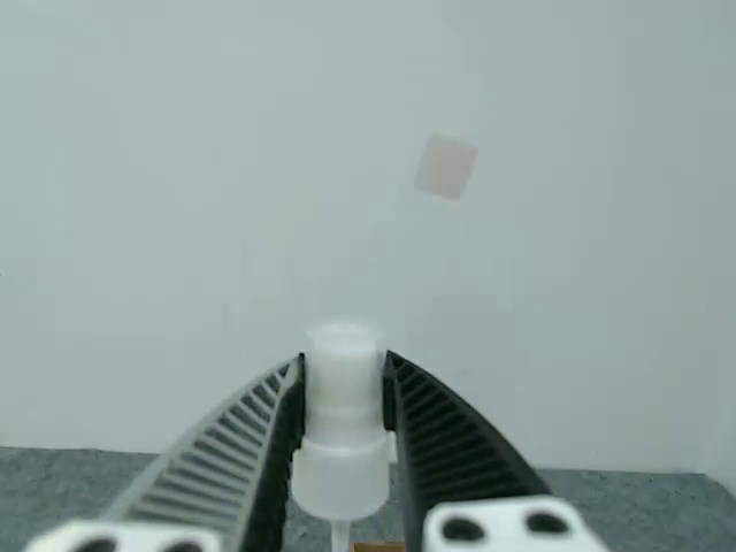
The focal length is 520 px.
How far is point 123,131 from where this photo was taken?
44.9 centimetres

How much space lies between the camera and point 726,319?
0.638m

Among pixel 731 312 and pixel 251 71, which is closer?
pixel 251 71

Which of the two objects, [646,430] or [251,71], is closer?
[251,71]

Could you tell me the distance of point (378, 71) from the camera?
47.2 centimetres

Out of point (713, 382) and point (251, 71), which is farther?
point (713, 382)

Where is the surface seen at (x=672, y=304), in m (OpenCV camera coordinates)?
(0.361, 0.028, 0.617)

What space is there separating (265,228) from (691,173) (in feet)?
1.480

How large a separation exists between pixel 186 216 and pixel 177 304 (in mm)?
89

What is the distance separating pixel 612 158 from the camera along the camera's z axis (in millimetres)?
537

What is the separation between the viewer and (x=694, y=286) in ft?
2.006

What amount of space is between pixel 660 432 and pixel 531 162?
1.401 feet

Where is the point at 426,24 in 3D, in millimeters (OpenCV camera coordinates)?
(53, -228, 465)

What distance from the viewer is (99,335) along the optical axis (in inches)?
20.02

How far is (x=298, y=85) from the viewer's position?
463 mm

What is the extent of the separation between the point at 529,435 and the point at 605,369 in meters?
0.124

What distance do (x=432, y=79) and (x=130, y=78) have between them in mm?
264

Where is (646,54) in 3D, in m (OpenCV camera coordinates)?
(0.269, -0.217, 0.500)

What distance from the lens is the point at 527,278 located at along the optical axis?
1.894ft

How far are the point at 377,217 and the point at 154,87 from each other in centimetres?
23.0

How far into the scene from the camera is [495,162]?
522 millimetres
